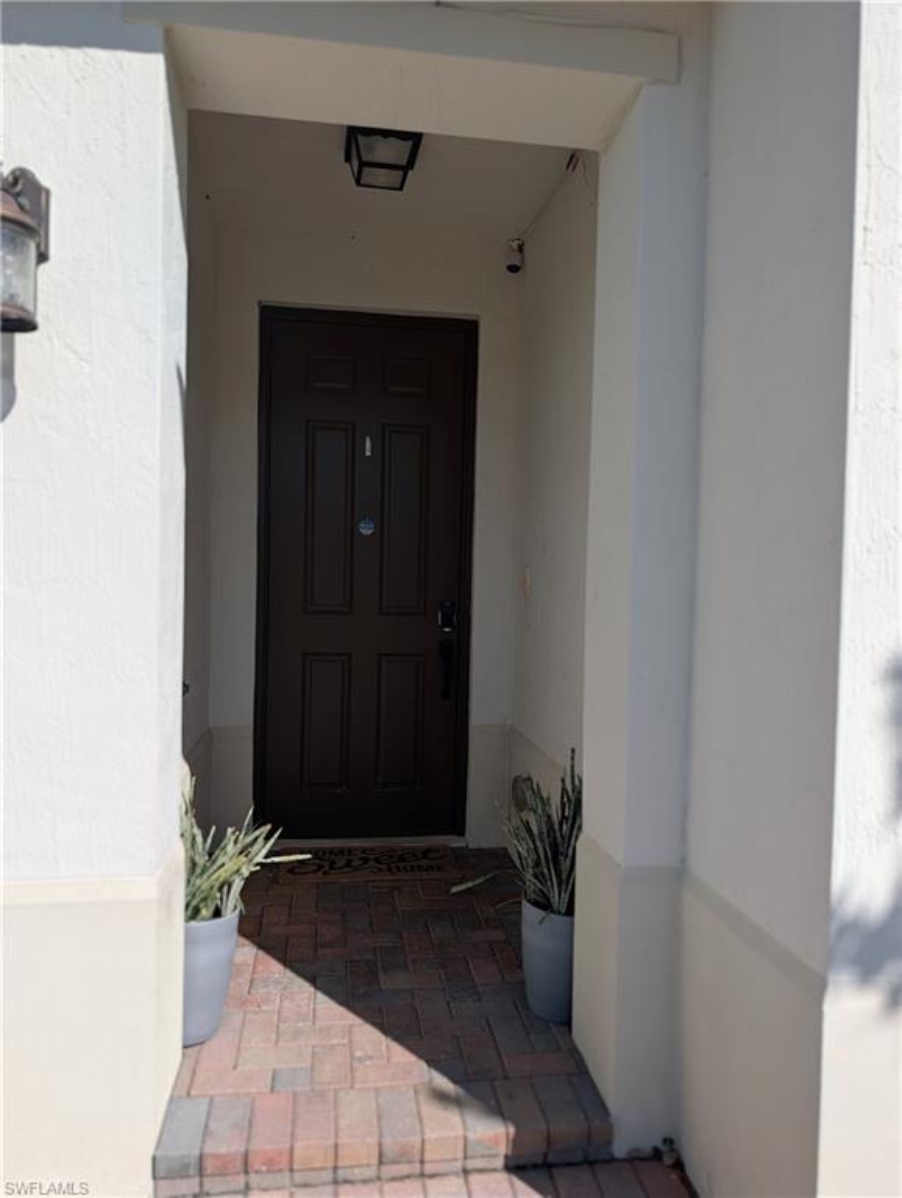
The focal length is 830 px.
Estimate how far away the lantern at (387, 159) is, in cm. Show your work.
Endpoints: (343, 155), (418, 155)
True size ≈ 28.0 cm
Apparent size = 418 - 343 = 75 px
Depth = focal length × true size / apparent size = 830 × 28.0 / 75 = 309.9 cm
